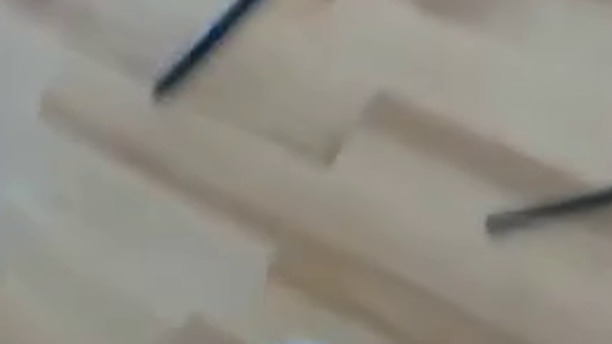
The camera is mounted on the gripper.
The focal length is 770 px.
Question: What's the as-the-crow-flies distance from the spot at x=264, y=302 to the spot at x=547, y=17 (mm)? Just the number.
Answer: 181

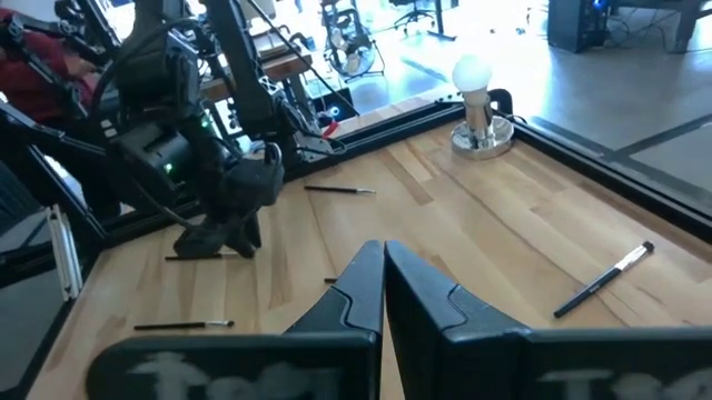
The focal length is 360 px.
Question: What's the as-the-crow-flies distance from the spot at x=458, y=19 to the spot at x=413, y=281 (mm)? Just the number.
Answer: 5125

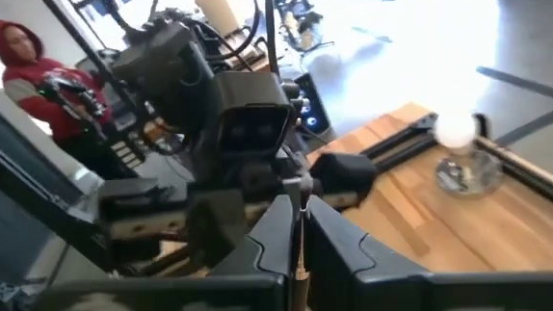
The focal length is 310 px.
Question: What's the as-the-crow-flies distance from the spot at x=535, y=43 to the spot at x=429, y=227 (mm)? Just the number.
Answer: 2416

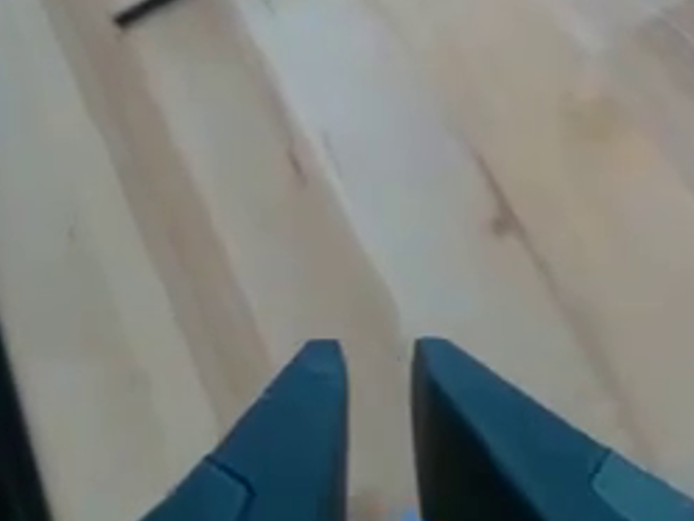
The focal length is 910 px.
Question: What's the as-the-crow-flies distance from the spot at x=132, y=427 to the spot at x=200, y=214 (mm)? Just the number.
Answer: 78

